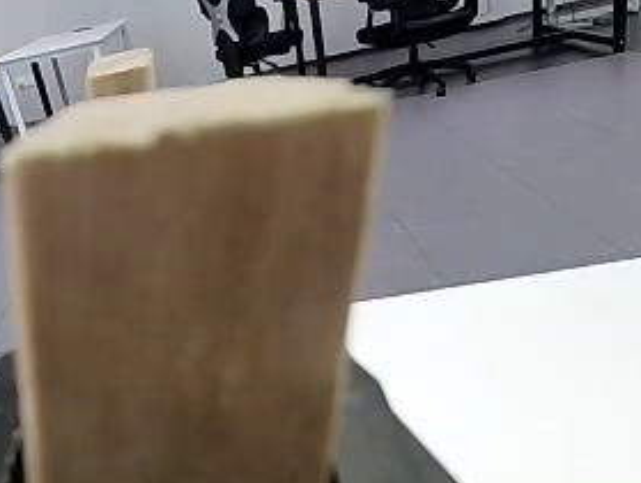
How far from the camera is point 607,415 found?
357 millimetres

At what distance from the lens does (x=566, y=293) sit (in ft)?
1.48

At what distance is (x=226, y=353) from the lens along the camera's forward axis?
0.06 meters

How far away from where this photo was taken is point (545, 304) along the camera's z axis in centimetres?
44.3

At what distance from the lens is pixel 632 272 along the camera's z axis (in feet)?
1.52

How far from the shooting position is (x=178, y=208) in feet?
0.17

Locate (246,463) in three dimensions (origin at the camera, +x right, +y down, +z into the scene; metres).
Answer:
(-0.006, 0.018, 0.057)

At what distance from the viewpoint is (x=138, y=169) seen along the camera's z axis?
0.05 metres

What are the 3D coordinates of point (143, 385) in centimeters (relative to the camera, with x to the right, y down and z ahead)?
(-1.4, 1.1, 5.4)

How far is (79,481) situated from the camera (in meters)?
0.05

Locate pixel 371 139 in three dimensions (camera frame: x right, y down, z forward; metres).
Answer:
(0.004, -0.008, 0.054)

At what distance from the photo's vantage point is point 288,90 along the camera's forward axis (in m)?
0.06
